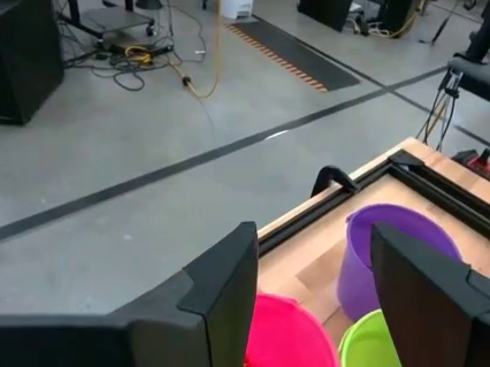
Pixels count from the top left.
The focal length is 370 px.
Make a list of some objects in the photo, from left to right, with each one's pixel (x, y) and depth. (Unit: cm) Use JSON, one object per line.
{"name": "black floor mat", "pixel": [286, 51], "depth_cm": 352.0}
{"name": "purple bucket", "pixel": [357, 296], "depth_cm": 46.3}

